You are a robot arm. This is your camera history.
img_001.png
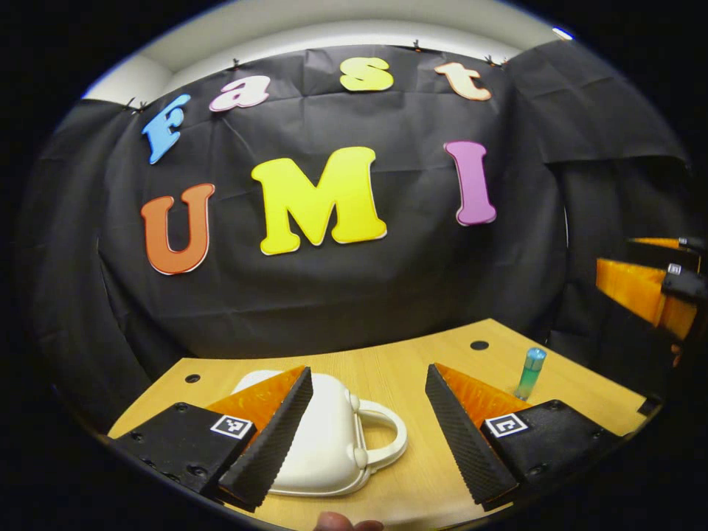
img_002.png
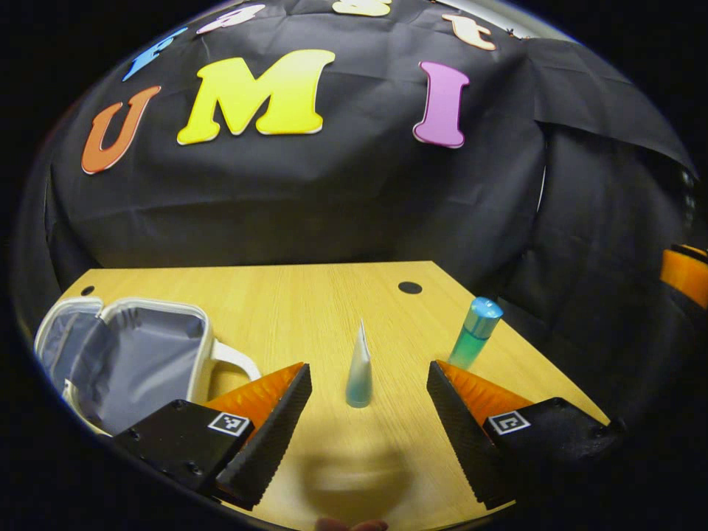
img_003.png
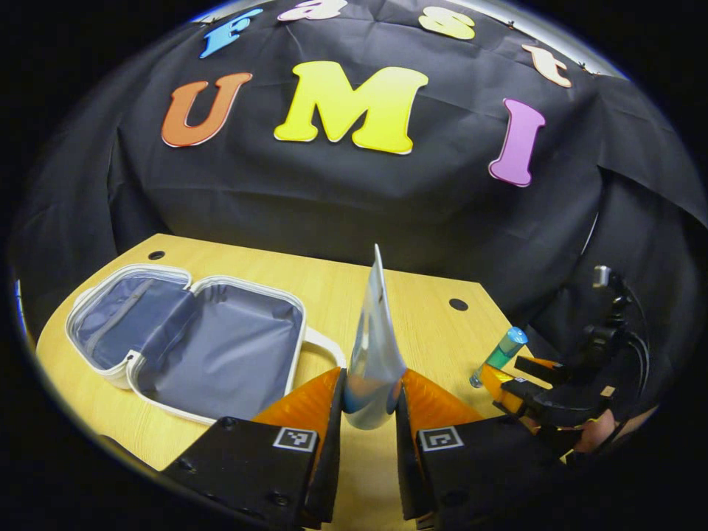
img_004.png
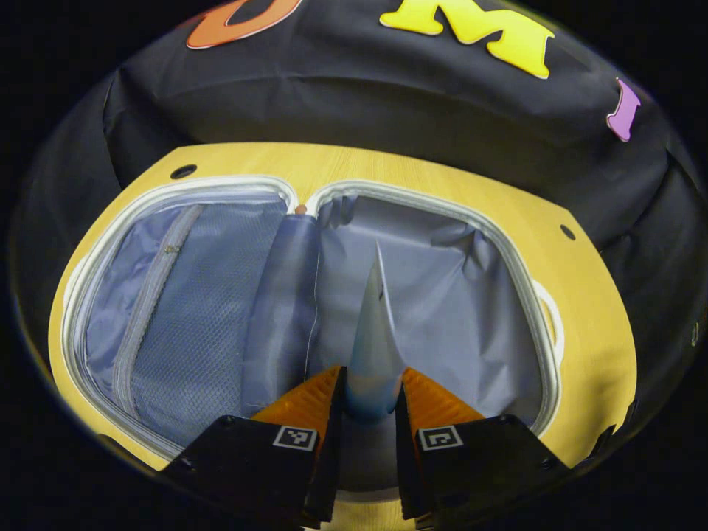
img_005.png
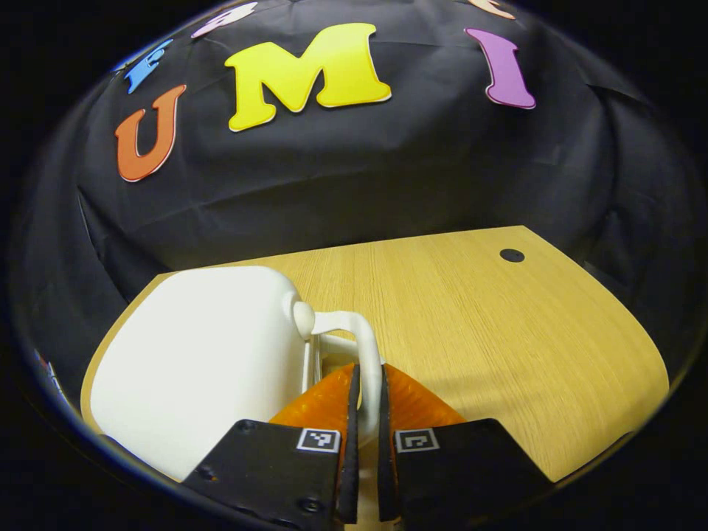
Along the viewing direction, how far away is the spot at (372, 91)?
335 mm

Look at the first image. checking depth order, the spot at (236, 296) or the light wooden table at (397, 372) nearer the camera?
the light wooden table at (397, 372)

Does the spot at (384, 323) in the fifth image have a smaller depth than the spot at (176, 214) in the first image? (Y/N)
Y

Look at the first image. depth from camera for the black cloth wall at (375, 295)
632 mm

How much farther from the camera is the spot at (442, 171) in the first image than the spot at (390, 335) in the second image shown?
261 mm

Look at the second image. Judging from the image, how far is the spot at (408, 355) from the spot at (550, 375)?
244 mm

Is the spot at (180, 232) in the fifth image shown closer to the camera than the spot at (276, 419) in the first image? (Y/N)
N

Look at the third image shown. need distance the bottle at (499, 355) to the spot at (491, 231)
427 mm

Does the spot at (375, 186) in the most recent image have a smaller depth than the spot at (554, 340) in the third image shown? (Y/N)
Y

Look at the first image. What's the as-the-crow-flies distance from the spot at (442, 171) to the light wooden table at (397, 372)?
625 mm

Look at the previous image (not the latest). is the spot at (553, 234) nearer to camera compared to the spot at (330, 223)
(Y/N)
N

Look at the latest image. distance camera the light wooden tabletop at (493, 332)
262 mm

